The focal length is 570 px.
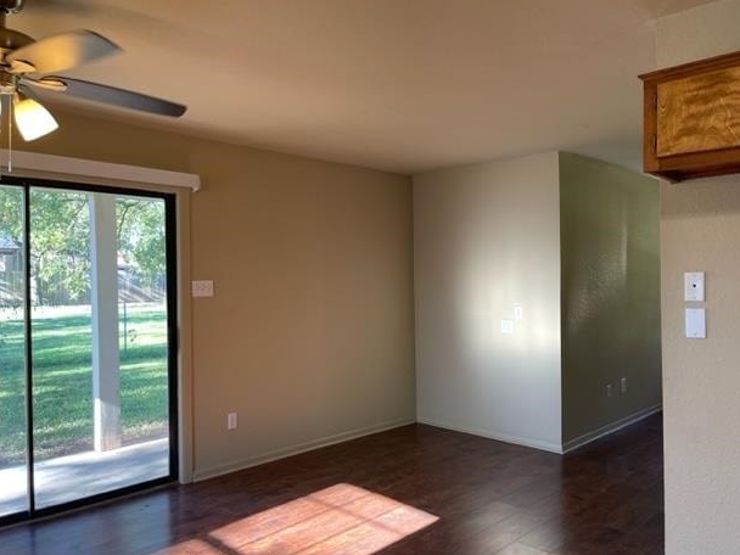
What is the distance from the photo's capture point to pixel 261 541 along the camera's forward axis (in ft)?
10.2

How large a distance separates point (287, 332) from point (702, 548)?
10.3ft

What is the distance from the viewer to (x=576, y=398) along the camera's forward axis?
4.72m

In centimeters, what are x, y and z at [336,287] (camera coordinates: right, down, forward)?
(-29, 9, 498)

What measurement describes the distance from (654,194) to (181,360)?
4.86 metres

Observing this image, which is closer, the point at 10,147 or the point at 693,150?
the point at 693,150

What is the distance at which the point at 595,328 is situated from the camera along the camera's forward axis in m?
4.96

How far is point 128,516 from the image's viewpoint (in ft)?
11.2

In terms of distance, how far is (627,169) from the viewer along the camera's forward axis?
5.44 metres

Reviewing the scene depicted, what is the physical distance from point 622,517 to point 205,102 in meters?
3.36

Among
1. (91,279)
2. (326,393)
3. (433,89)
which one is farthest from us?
(326,393)

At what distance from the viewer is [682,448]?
2.23 metres

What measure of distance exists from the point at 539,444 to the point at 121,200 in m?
3.67

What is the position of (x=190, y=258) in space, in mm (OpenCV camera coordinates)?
(-1242, -130, 3967)

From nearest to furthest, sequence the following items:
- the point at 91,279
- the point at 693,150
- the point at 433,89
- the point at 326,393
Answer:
the point at 693,150 → the point at 433,89 → the point at 91,279 → the point at 326,393

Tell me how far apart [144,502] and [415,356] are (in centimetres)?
283

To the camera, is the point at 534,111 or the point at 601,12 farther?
the point at 534,111

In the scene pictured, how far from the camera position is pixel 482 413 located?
5105 millimetres

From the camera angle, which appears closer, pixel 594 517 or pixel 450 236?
pixel 594 517

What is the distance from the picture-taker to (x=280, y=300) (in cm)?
455

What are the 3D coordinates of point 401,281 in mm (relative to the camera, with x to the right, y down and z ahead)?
(299, 41, 5549)

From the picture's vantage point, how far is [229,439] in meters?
4.20

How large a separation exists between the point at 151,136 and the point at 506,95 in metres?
2.29
